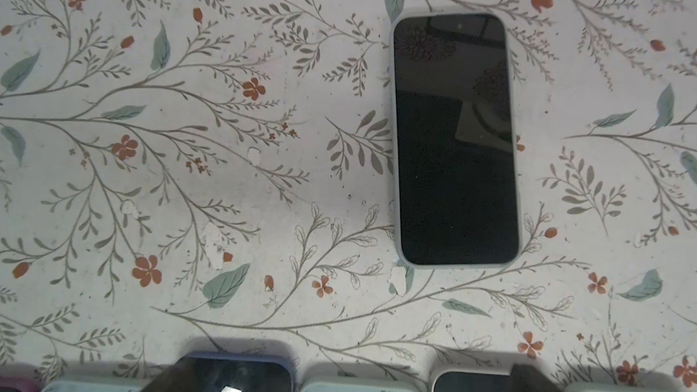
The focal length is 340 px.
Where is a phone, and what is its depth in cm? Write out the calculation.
Pixel: (457, 223)
Opposite edges: (449, 14), (459, 265)
Size in the image = √((459 − 449)² + (265 − 14)²) = 251 px
True size ≈ 14.7 cm
Depth = focal length × true size ÷ size in the image = 340 × 14.7 ÷ 251 = 19.9 cm
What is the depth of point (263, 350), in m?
0.20
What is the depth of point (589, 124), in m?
0.22
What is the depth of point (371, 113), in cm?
22.2
